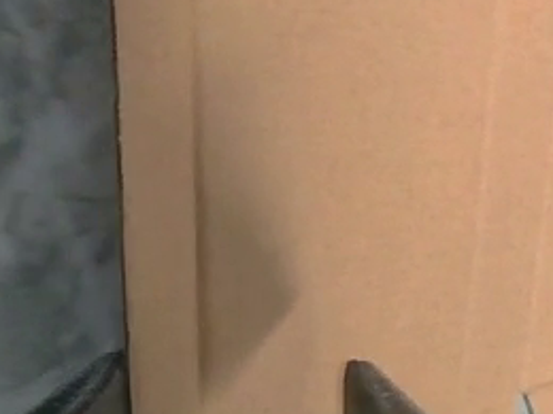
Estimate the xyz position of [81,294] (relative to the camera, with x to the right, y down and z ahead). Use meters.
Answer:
(-0.036, 0.016, 0.153)

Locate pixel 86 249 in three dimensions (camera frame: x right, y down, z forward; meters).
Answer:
(-0.035, 0.008, 0.152)

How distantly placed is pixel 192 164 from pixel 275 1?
3.4cm

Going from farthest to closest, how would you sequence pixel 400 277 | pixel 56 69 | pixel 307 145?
pixel 400 277 → pixel 307 145 → pixel 56 69

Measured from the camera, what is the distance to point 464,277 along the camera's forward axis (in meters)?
0.203

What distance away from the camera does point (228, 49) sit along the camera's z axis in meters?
0.155

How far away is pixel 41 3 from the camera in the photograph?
139 mm

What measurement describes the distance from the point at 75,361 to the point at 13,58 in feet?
0.186

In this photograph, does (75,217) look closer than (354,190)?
Yes

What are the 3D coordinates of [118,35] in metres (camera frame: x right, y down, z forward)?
(-0.027, -0.029, 0.143)

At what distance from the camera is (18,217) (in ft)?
0.472

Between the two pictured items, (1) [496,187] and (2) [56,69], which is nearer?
(2) [56,69]

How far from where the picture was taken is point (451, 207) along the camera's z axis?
19.5cm

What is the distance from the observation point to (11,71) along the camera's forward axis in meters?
0.138

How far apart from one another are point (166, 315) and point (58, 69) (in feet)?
0.164

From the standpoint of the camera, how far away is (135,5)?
14.4cm

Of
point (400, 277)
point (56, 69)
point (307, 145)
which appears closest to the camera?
point (56, 69)

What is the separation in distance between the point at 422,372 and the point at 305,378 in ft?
0.117

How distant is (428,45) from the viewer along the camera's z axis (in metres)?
0.180

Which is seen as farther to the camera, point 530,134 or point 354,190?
point 530,134

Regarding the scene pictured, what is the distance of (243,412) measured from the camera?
0.175 m

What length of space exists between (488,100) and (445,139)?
15 millimetres

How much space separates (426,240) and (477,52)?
4.4 cm
